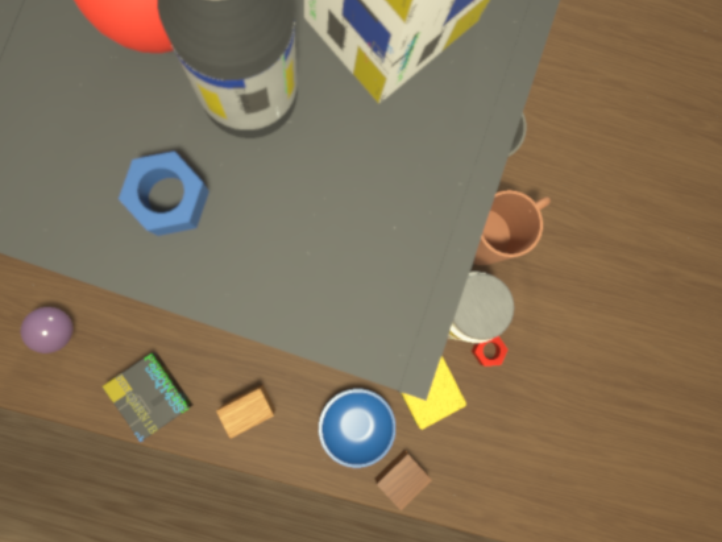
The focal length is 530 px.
### How far is the spot at pixel (173, 409) from where the picture was taken (cm)?
Maybe 65.6 cm.

### Guess how far the mug at (510, 227) is from the lens. Give it in cm.
The mug at (510, 227) sits about 73.5 cm away.

### depth of the nut at (148, 178)
Give it in cm.
About 28.9 cm.

